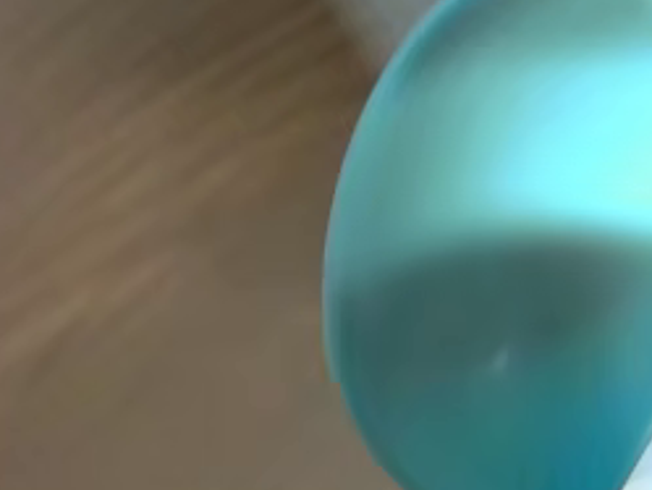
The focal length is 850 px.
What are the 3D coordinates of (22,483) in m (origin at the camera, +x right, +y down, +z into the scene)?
(-0.116, 0.094, 0.363)

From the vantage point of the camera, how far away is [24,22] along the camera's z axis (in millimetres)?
366

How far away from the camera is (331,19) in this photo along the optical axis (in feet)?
1.104

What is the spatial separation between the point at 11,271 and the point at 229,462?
114mm

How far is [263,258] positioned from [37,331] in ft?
0.308

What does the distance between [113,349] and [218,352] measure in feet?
0.136

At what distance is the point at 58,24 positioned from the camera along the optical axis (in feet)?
1.190

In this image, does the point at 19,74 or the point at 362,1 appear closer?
the point at 362,1

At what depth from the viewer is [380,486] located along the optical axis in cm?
32.9

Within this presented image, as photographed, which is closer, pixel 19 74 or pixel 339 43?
pixel 339 43

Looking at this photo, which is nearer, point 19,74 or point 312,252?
point 312,252

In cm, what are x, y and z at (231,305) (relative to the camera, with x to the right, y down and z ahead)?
(-3.4, 2.4, 34.4)

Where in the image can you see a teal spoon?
(514, 294)

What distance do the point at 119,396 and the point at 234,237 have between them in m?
0.077

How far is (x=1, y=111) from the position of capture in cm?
36.8

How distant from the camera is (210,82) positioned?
348mm

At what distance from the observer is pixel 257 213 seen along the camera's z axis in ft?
1.122

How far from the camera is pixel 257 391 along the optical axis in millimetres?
341
